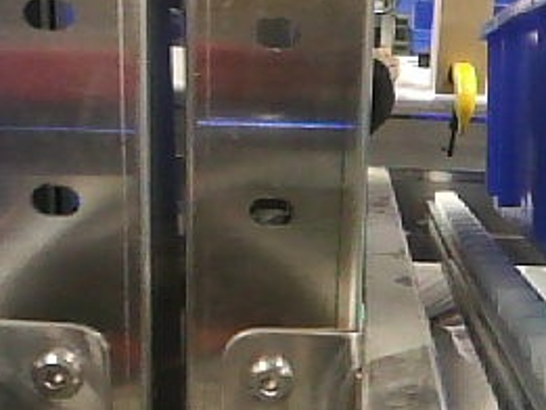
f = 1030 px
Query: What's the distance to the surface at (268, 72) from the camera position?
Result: ~266 millimeters.
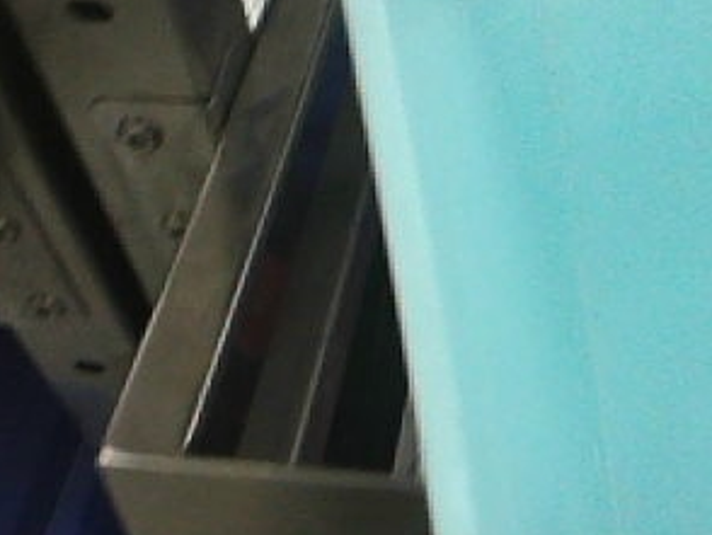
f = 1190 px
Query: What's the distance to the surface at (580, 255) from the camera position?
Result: ~219 millimeters.
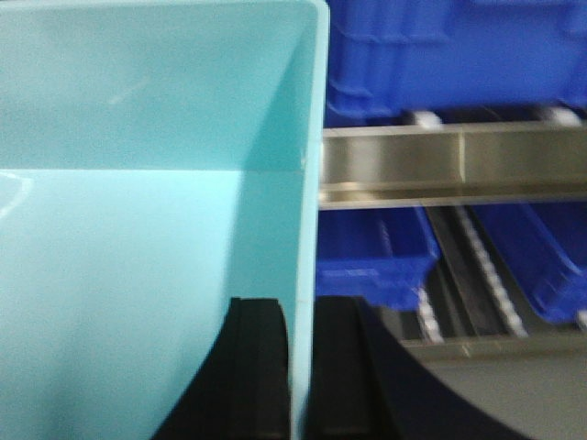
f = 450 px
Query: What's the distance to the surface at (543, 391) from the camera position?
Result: ~1075 millimeters.
